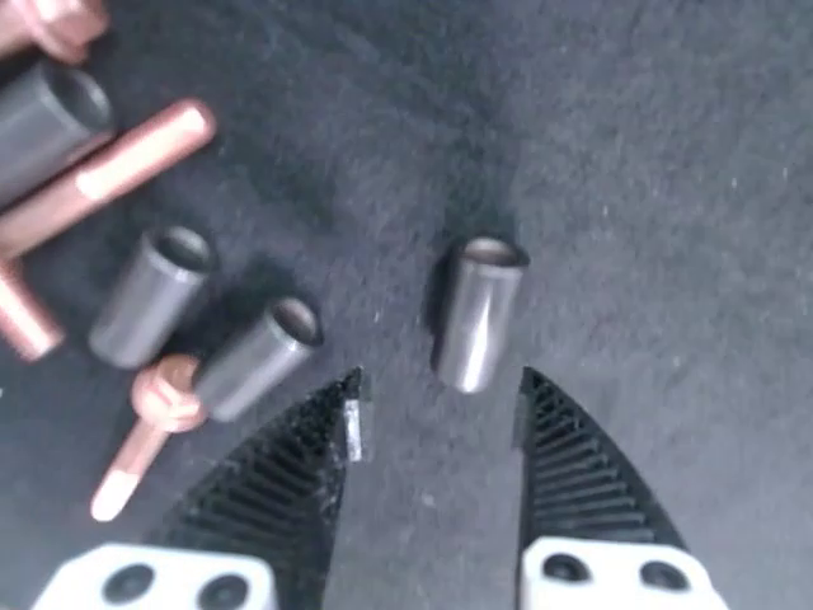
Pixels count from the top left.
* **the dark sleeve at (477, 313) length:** 0.039 m
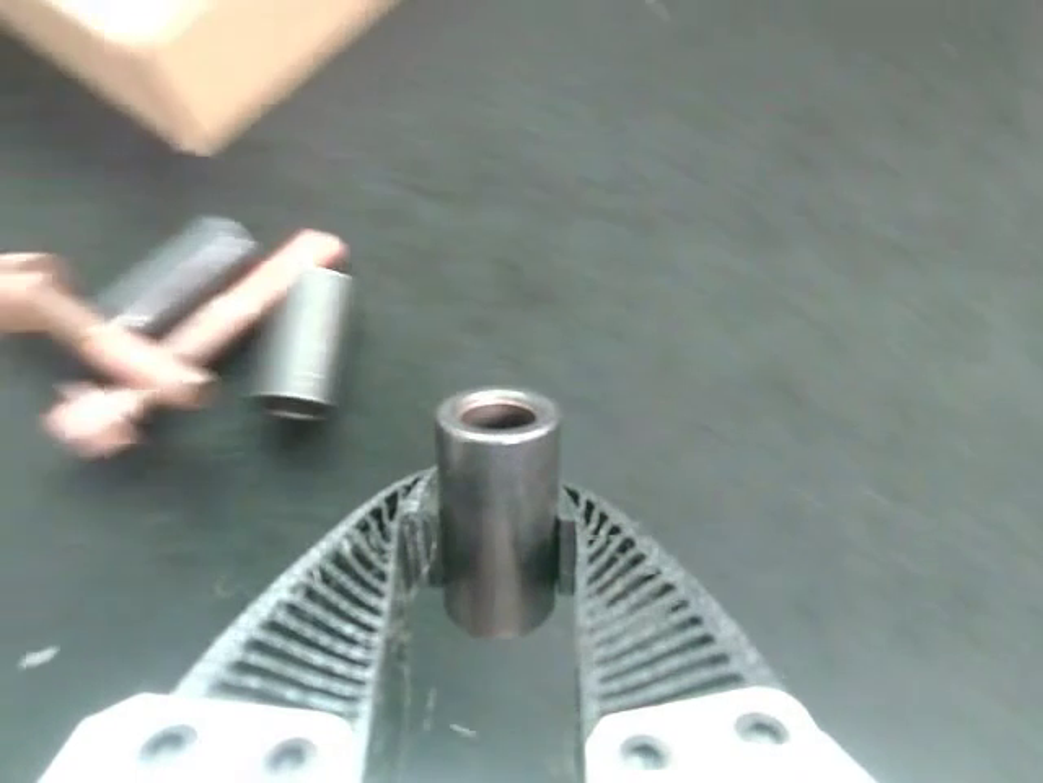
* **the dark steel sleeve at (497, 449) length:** 0.039 m
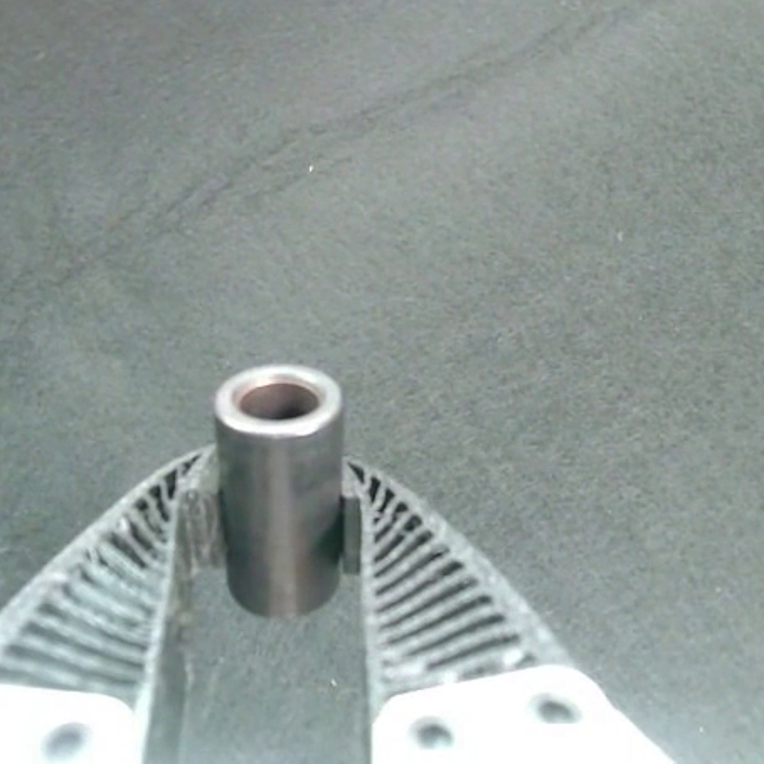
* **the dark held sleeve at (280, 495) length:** 0.040 m
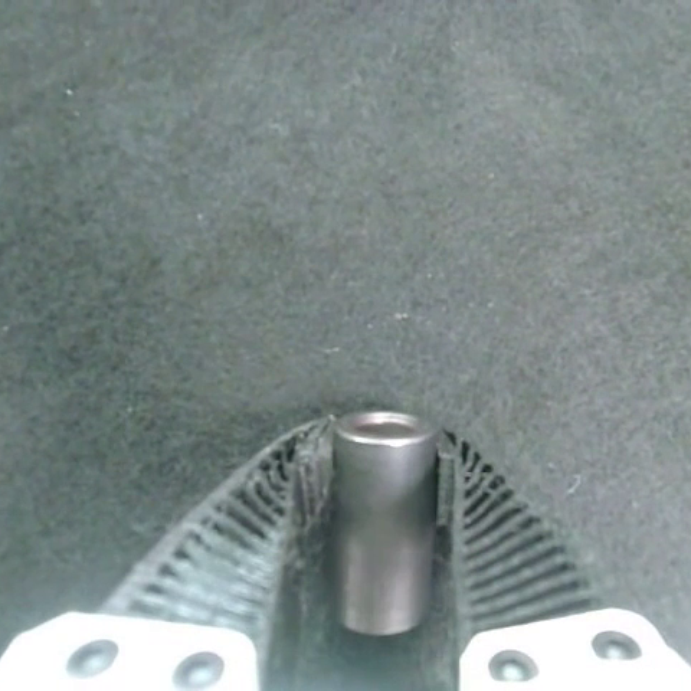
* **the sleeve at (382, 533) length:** 0.037 m
